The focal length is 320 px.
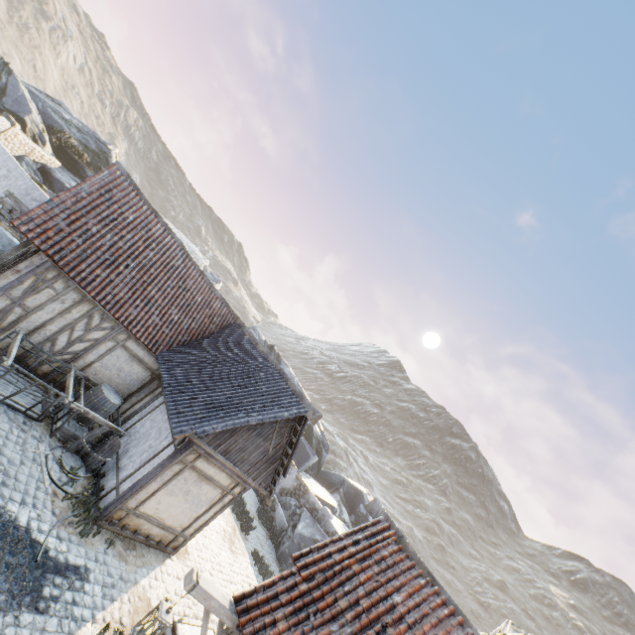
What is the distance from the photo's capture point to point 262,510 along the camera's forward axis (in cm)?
1895

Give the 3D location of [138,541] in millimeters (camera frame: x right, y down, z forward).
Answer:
(-5028, 6282, 8914)

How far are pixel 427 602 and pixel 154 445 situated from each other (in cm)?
775

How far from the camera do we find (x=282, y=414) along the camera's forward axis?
936cm

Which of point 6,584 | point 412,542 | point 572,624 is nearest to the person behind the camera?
point 6,584

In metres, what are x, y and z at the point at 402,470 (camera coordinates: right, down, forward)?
(21.11, 38.14, 79.00)

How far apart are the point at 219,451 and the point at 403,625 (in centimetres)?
589

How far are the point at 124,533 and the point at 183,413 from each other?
3.57m

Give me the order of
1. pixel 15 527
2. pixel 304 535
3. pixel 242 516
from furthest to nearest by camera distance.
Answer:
pixel 304 535 > pixel 242 516 > pixel 15 527

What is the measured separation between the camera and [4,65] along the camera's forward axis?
1898 cm

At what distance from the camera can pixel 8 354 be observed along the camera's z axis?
7.88 m

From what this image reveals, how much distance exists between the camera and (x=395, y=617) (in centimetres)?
574

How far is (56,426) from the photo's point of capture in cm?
898

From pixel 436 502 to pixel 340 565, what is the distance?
263 feet

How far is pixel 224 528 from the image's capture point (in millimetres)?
13906

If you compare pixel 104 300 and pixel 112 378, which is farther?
pixel 112 378

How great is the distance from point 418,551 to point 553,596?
140 feet

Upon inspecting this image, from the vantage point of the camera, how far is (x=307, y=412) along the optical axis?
384 inches

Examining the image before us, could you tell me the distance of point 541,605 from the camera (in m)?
58.6

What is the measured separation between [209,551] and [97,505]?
524cm

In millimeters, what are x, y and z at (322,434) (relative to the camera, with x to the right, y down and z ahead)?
(524, 11199, 30500)

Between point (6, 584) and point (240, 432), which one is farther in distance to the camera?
point (240, 432)

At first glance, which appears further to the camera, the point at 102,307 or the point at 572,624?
the point at 572,624
